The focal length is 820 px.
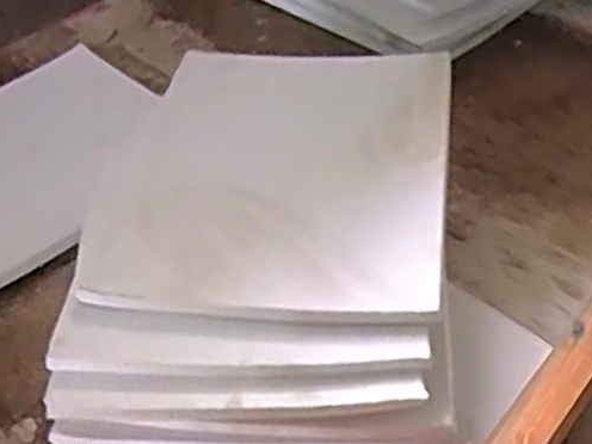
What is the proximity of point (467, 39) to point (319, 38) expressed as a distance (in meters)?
0.161

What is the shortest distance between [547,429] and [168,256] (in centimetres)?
24.4

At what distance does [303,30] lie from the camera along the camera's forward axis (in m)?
0.911

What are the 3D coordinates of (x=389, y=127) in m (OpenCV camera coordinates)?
(0.067, -0.068, 0.594)

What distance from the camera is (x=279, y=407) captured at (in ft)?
1.484

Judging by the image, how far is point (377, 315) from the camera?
1.544 feet

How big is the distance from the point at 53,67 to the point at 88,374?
1.381 ft

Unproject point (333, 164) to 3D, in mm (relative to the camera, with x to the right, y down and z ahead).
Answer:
(26, -40, 571)

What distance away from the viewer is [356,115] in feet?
1.997

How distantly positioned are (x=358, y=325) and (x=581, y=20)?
22.20 inches

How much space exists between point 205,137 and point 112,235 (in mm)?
114

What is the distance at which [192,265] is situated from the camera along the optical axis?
0.509m

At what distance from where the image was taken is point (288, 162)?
578mm

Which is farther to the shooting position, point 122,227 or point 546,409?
point 122,227

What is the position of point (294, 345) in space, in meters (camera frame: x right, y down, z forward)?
(-0.001, 0.070, 0.467)

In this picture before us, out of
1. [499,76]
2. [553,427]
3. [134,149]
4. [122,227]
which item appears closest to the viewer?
[553,427]

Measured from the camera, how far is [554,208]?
66.9 centimetres

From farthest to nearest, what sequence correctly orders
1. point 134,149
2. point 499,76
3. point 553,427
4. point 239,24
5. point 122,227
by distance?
point 239,24
point 499,76
point 134,149
point 122,227
point 553,427

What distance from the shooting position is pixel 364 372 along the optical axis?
1.494 feet

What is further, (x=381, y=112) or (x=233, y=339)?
(x=381, y=112)

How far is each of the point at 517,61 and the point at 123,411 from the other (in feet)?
1.834

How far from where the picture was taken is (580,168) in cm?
70.0

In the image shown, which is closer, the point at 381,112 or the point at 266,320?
the point at 266,320
